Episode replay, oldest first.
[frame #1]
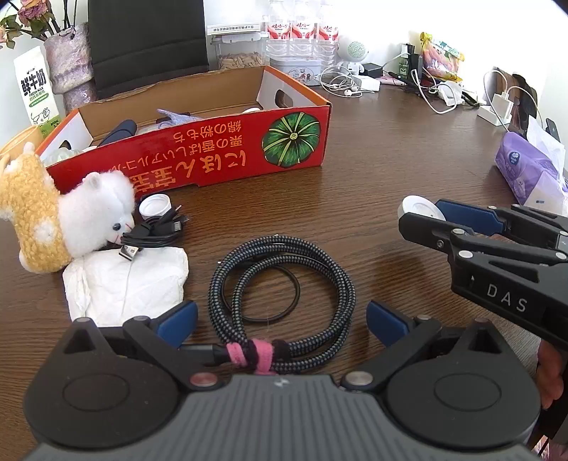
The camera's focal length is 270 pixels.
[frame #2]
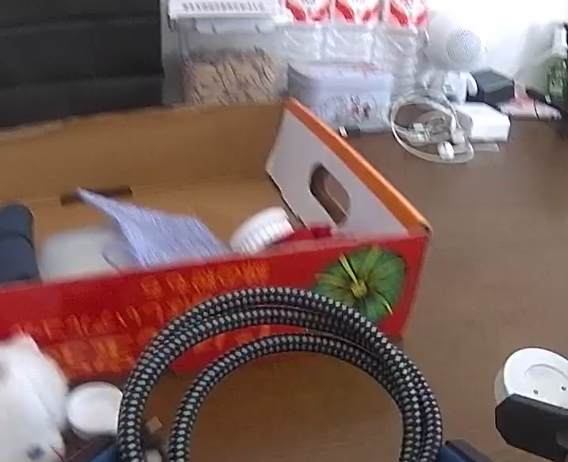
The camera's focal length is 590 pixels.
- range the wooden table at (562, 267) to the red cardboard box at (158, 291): 30.9 cm
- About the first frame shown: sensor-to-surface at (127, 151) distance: 18.9 cm
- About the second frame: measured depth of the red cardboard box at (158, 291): 26.2 cm
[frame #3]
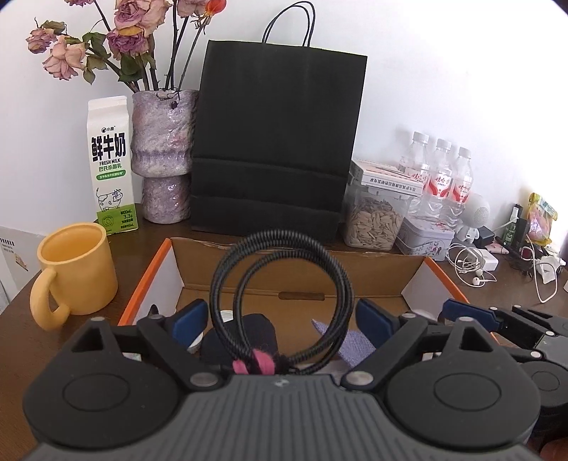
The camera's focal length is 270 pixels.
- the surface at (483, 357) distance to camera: 5.4 cm
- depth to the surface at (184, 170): 41.9 cm
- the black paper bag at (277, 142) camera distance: 39.4 cm
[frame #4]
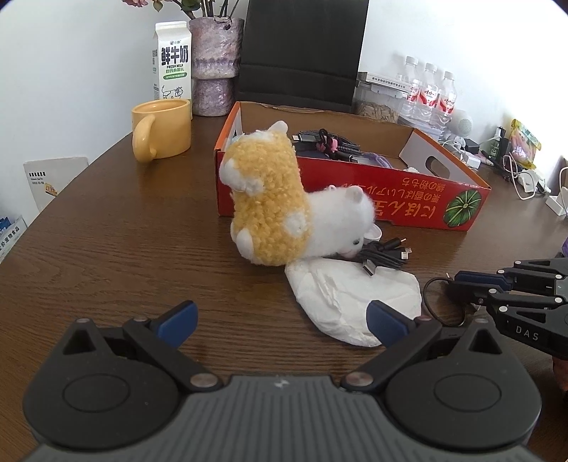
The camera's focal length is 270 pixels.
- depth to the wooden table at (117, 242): 22.0 cm
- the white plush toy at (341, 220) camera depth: 20.2 cm
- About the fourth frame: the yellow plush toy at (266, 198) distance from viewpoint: 17.8 cm
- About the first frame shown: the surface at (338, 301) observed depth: 15.5 cm
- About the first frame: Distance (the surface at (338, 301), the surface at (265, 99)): 35.0 cm
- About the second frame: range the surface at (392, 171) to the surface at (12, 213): 34.0 cm
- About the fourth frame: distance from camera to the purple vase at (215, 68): 47.1 cm
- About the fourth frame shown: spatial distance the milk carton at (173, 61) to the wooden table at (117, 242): 41.8 cm
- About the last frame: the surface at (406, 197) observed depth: 25.8 cm
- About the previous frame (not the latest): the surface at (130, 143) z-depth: 39.2 cm
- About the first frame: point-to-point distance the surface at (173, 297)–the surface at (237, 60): 50.2 cm
